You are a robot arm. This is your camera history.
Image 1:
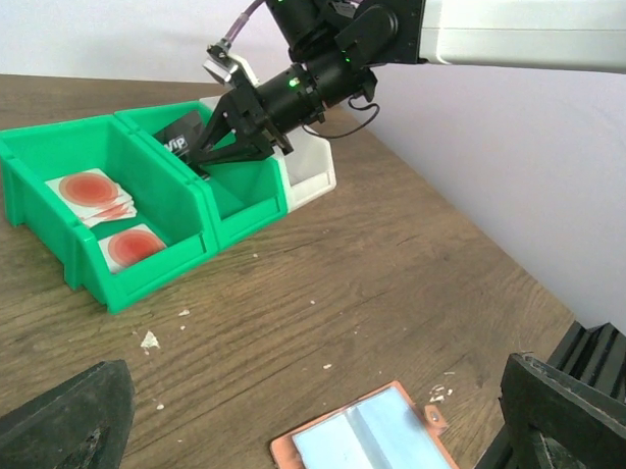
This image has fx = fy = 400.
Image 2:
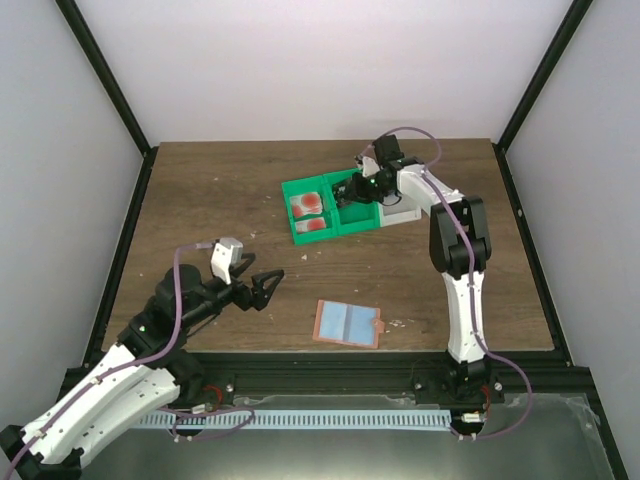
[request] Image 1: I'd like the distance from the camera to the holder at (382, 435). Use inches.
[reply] around 14.0 inches
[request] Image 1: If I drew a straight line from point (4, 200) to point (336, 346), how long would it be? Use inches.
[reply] around 13.5 inches
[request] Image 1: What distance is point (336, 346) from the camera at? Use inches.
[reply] around 16.5 inches
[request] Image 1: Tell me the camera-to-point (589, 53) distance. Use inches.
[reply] around 11.3 inches
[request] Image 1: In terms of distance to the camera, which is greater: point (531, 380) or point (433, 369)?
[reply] point (433, 369)
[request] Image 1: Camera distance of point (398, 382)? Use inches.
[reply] around 16.2 inches
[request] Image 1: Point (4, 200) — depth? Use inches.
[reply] around 14.1 inches
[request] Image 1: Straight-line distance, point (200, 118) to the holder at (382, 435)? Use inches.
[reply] around 15.8 inches
